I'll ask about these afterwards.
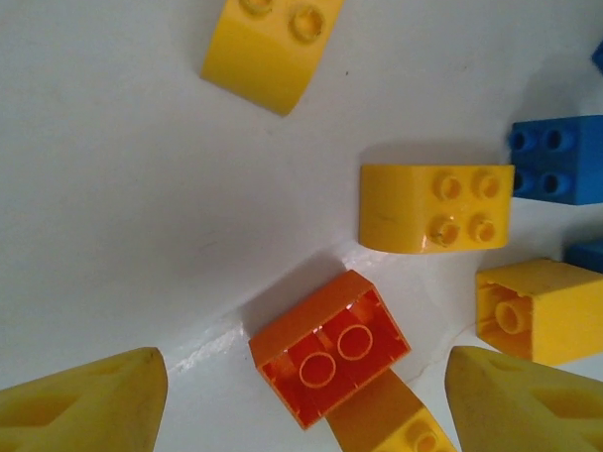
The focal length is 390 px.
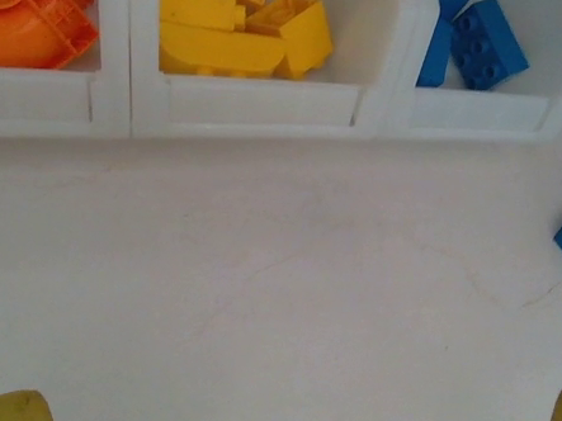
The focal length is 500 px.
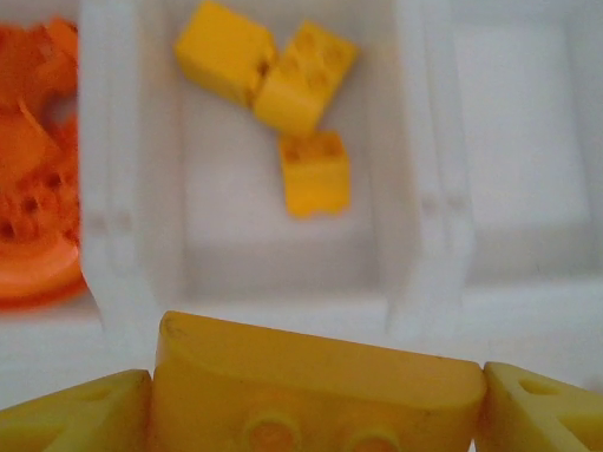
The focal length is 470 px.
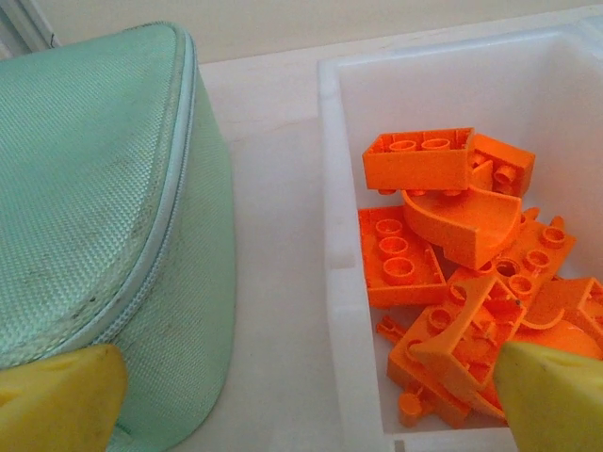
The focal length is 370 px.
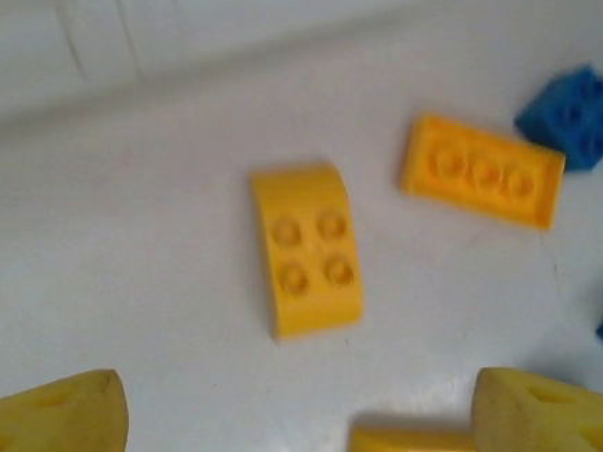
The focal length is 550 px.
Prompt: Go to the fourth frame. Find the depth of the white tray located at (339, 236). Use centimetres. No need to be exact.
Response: 10

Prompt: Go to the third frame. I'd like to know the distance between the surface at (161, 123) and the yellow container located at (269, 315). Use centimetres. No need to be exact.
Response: 10

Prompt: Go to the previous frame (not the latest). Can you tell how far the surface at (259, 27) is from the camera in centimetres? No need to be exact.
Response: 41

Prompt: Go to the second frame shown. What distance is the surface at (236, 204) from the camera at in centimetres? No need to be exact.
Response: 26

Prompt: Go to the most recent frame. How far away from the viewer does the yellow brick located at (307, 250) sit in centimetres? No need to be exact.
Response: 19

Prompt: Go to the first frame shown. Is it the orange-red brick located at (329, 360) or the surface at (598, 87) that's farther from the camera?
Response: surface at (598, 87)

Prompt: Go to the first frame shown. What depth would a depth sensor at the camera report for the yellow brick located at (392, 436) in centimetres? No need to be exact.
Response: 13

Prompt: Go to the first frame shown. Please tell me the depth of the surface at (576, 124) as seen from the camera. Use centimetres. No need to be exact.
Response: 14

